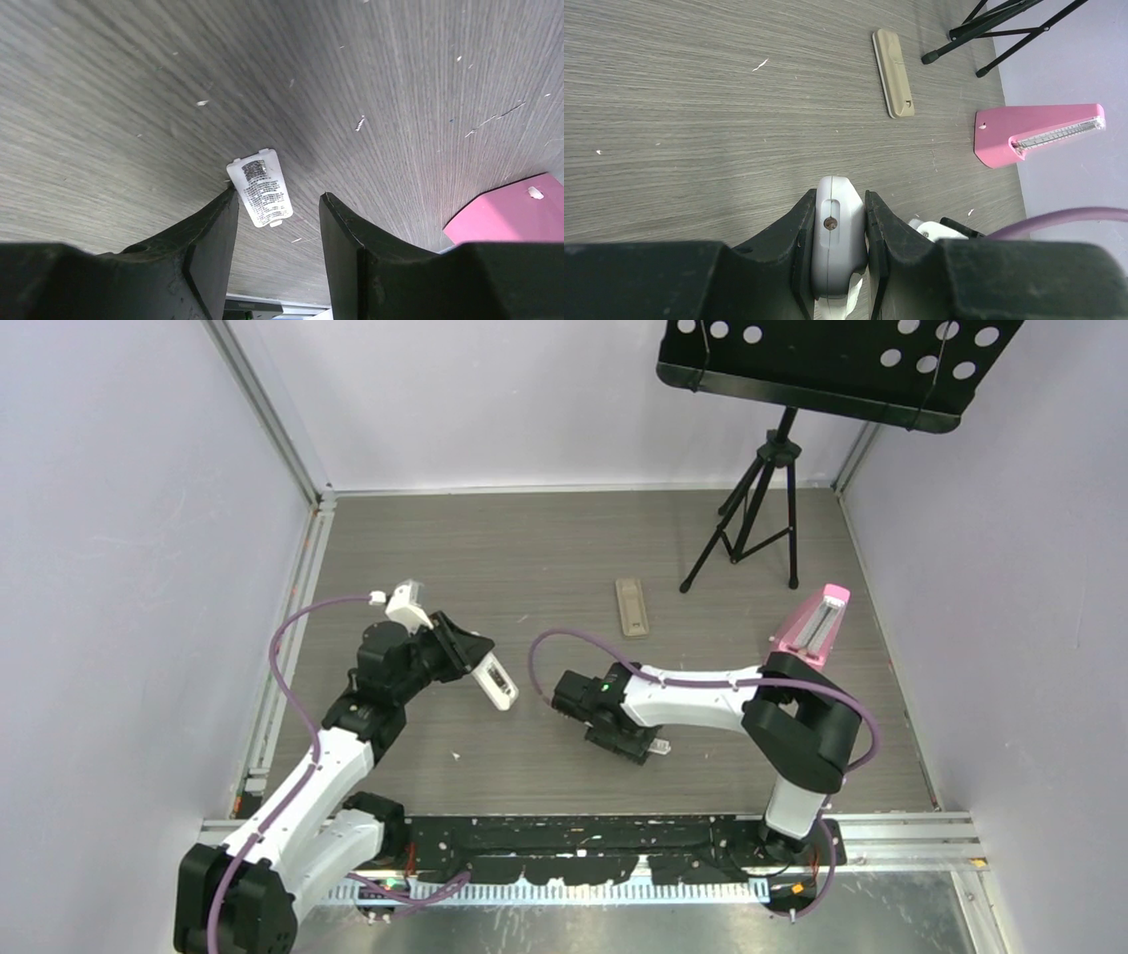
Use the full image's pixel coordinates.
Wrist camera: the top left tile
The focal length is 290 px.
the printed label at [261, 186] from gripper fingertips: 1cm
